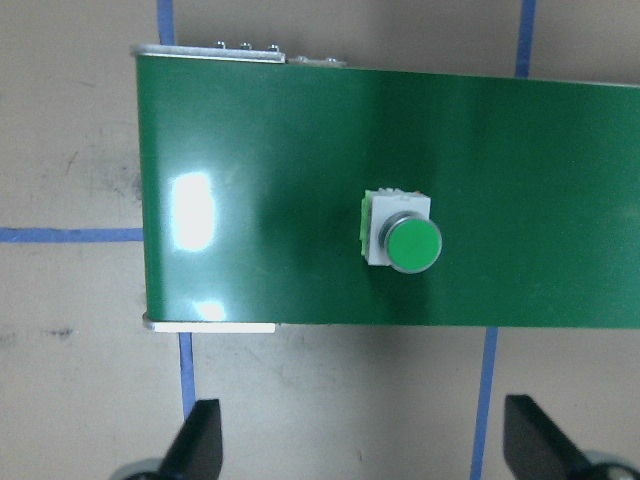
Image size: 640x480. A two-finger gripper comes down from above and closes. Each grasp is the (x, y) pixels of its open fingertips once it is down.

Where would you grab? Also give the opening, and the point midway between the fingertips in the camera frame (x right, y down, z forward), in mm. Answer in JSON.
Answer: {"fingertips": [[346, 226], [445, 224]], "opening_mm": 55, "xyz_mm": [39, -7, 257]}

